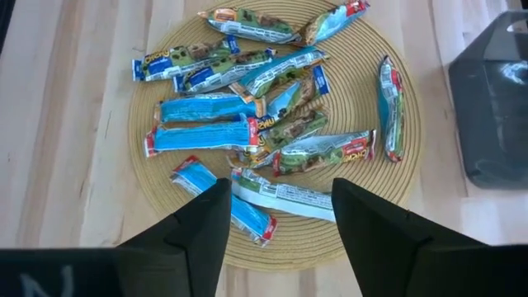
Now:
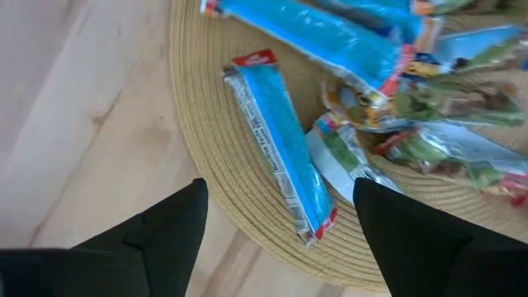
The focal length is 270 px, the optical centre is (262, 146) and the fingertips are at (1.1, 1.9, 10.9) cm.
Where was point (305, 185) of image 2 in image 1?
[240, 212]
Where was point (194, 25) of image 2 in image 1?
[147, 165]
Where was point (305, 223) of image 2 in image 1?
[254, 234]
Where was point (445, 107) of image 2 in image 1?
[289, 134]
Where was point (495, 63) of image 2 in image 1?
[300, 102]
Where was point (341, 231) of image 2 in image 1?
[288, 230]
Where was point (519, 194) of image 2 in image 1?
[363, 152]
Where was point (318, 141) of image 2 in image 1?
[236, 185]
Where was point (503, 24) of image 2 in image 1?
[293, 84]
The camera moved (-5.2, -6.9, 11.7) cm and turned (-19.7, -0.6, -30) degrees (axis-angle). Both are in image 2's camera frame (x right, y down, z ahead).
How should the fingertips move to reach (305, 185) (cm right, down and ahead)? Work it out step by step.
Same point in image 1: (240, 212)
Lens distortion: small
With the camera's turn undone = (240, 212) rotated by (19.7, 0.6, 30) degrees = (237, 103)
Disparity in y = 103 - 185 = -82 px
Pixels from centre = 103 - 146 = -43 px
Depth = (focal length * move down - pixels from centre * move ahead) / disparity = (270 * (-6.9) - (-43) * 11.7) / (-82) = (-1863 - (-503.1)) / (-82) = -1359.9 / (-82) = 16.6 cm
Right of the camera = (x - centre x) * depth / focal length = (305 - 262) * 16.6 / 270 = 2.6 cm
Down from the camera = (y - centre y) * depth / focal length = (185 - 146) * 16.6 / 270 = 2.4 cm
From the fingertips = (right, down, depth) - fingertips = (2.6, 2.4, 16.6) - (1.1, 1.9, 10.9) = (1.5, 0.5, 5.7) cm
Would the fingertips close on that exact spot? no
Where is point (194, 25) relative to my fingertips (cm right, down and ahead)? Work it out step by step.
Same point in image 1: (147, 165)
Lens distortion: small
With the camera's turn undone = (147, 165) rotated by (19.7, 0.6, 30) degrees = (173, 9)
Disparity in x = 173 - 194 = -21 px
Pixels from centre = 173 - 262 = -89 px
Depth = (focal length * move right - pixels from centre * move ahead) / disparity = (270 * (-5.2) - (-89) * 11.7) / (-21) = (-1404 - (-1041.3)) / (-21) = -362.7 / (-21) = 17.3 cm
Right of the camera = (x - centre x) * depth / focal length = (194 - 262) * 17.3 / 270 = -4.4 cm
Down from the camera = (y - centre y) * depth / focal length = (25 - 146) * 17.3 / 270 = -7.8 cm
From the fingertips = (right, down, depth) - fingertips = (-4.4, -7.8, 17.3) - (1.1, 1.9, 10.9) = (-5.5, -9.7, 6.4) cm
Would the fingertips close on that exact spot? no
